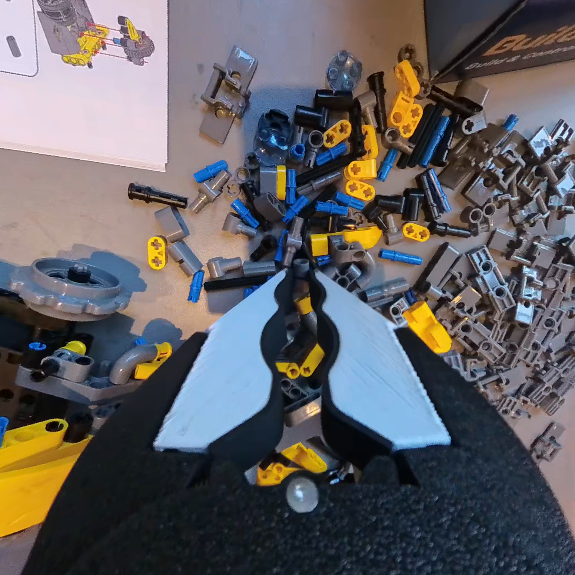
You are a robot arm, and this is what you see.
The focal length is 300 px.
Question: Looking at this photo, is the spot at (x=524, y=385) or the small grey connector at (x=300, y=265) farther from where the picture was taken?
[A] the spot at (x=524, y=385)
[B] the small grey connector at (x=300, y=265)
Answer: A

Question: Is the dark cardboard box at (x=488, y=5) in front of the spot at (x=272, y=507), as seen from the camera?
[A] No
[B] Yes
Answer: A

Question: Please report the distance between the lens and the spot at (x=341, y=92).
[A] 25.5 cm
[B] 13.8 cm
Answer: B

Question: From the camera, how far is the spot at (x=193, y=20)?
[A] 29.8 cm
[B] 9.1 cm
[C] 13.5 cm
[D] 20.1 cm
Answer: C

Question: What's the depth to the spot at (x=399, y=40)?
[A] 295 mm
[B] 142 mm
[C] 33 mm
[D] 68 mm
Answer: B

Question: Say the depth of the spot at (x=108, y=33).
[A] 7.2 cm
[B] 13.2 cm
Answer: B

